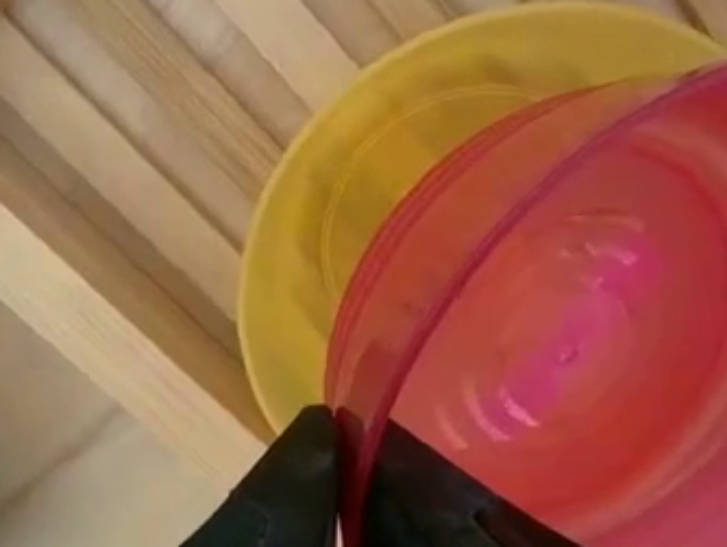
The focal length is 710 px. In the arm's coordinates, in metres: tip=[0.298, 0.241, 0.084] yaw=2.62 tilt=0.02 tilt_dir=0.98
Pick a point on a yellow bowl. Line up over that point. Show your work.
Yellow bowl: at (327, 203)
Going straight down, the gripper lands at: (331, 296)
Offset right in the picture: about -0.001 m
Offset up in the picture: about 0.024 m
Picture right, in the arm's axes = (cos(yaw), sin(yaw)) = (cos(2.62), sin(2.62)) = (-0.867, 0.498)
Picture up, in the arm's axes = (-sin(yaw), cos(yaw)) = (-0.498, -0.867)
Move = offset right * picture right + offset up * picture up = -0.001 * (-0.867, 0.498) + 0.024 * (-0.498, -0.867) = (-0.011, -0.021) m
Goal = tip + move = (0.298, 0.241) + (-0.011, -0.021) = (0.287, 0.220) m
Distance to move = sqrt((-0.011)^2 + (-0.021)^2) = 0.024 m
Lined up before the move (within 0.02 m)? 0.024 >= 0.02, so no
